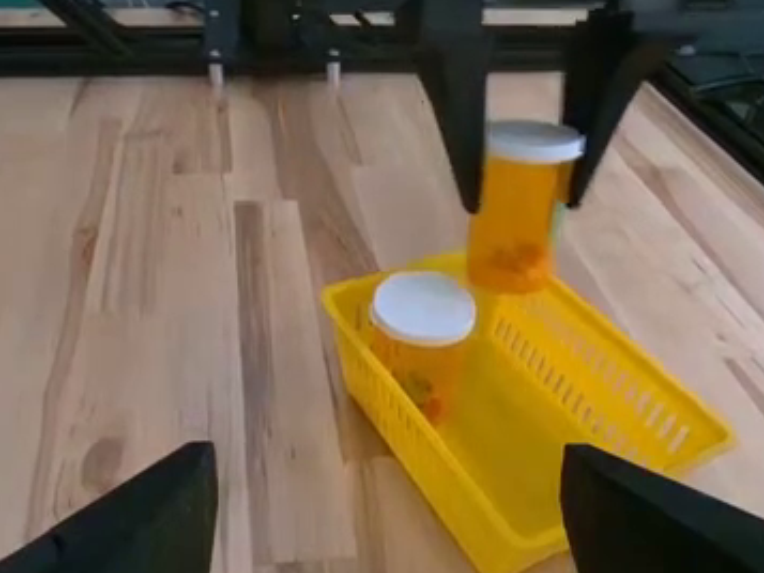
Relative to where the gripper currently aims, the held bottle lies 6.4 cm to the right and 1.2 cm up.
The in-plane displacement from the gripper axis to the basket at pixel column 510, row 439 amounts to 7.5 cm to the right and 10.3 cm down.
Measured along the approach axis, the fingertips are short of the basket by 20.6 cm.
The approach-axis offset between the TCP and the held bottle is 18.8 cm.
